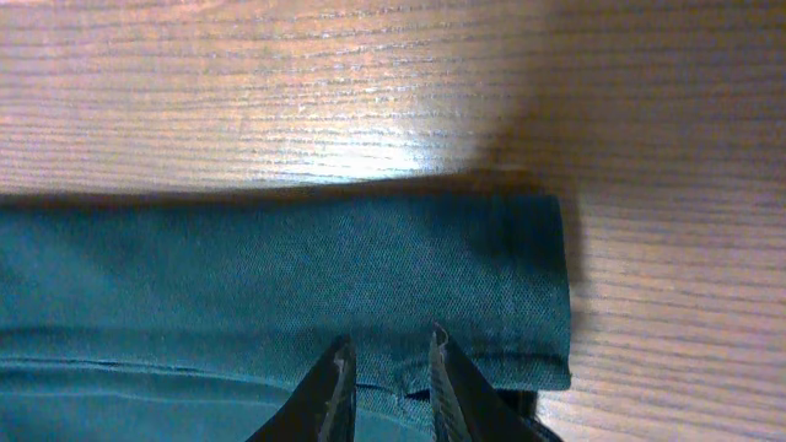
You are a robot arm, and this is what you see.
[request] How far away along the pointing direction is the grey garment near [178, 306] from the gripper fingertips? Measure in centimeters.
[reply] It's 5.7cm.
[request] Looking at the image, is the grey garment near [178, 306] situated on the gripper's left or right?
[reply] That's left.
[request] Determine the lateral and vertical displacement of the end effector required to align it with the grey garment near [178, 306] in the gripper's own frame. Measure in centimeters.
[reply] Go 8.4cm to the left and 2.6cm down.
